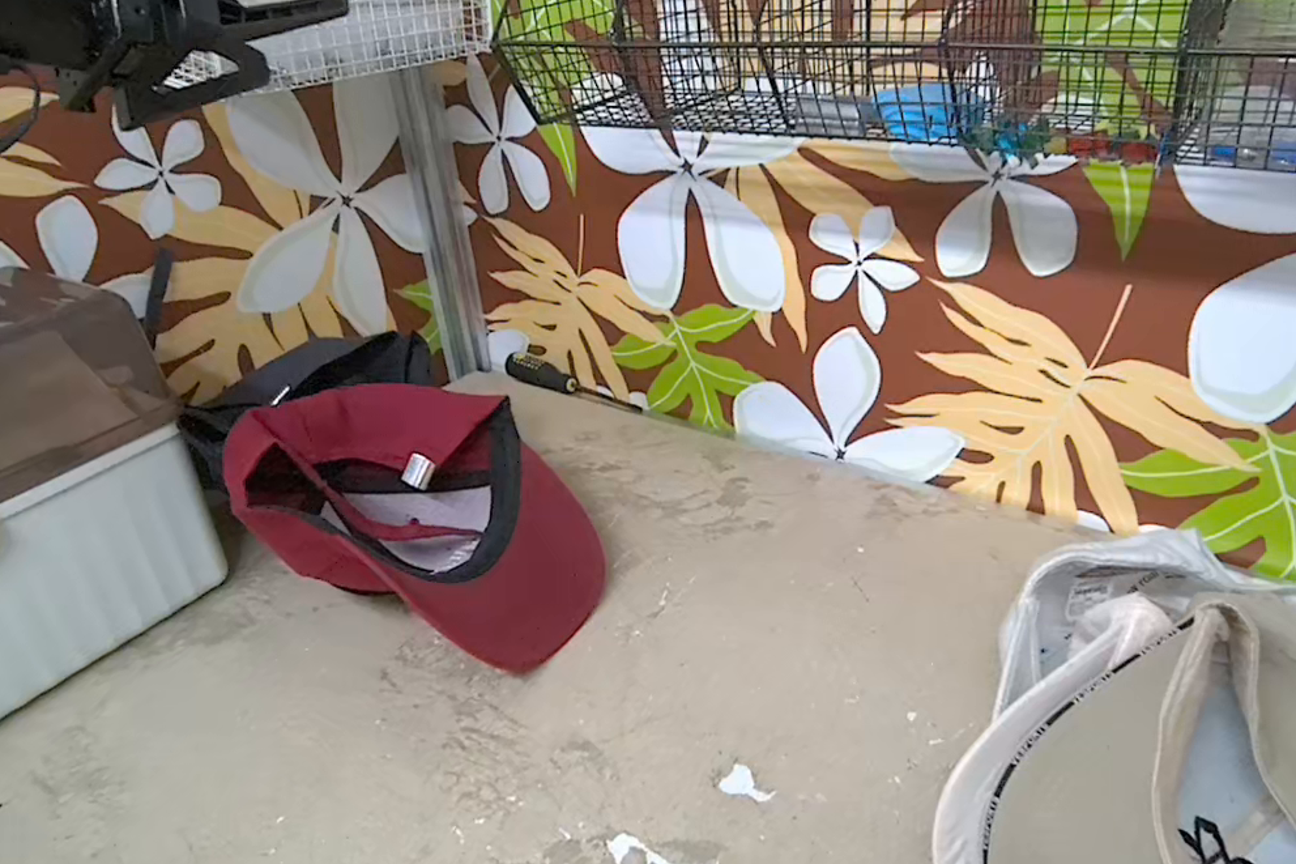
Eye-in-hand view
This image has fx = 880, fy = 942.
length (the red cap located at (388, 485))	257mm
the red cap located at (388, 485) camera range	652mm
